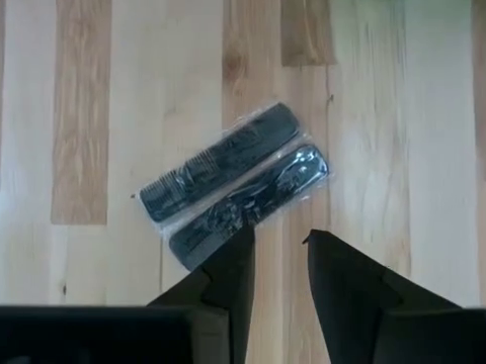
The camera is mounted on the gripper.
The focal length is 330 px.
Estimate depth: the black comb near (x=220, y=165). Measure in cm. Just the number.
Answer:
23.9
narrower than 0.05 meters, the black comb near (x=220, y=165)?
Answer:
yep
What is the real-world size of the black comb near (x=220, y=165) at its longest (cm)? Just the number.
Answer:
12.7
